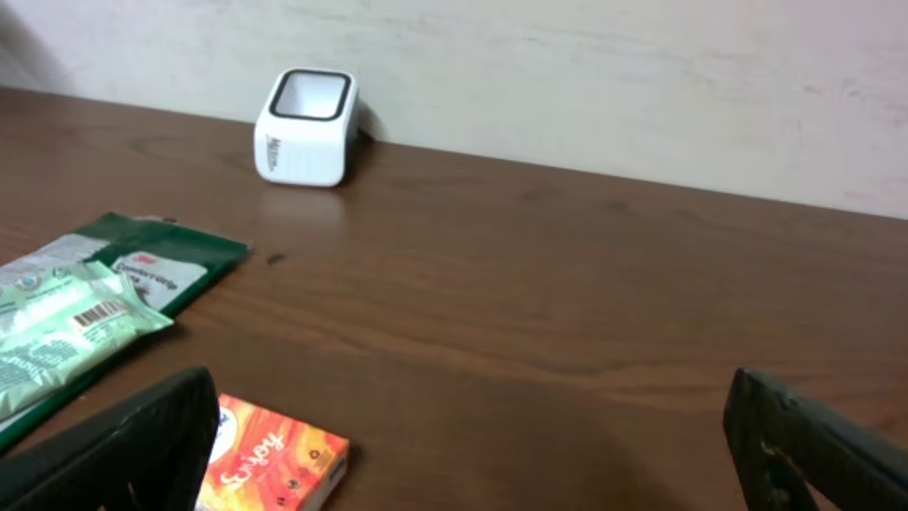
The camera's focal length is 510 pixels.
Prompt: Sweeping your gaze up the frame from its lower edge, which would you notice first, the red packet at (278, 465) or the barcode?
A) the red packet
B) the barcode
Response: A

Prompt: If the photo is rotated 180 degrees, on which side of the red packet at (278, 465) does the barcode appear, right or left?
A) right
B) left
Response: A

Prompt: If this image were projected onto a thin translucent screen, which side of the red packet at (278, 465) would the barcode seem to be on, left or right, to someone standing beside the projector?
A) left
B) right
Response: A

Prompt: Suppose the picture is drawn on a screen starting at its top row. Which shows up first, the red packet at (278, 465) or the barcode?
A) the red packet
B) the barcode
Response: B

